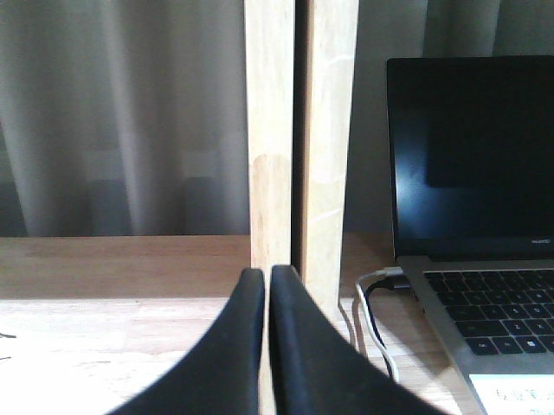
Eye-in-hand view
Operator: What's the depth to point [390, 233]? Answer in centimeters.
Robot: ~52 cm.
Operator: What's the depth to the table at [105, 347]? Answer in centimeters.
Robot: ~36 cm.
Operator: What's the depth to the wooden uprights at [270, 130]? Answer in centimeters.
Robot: ~17 cm.
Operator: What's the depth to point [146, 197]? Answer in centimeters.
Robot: ~58 cm.
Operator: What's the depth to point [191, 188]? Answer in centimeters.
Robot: ~58 cm.
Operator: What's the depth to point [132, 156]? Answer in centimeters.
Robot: ~56 cm.
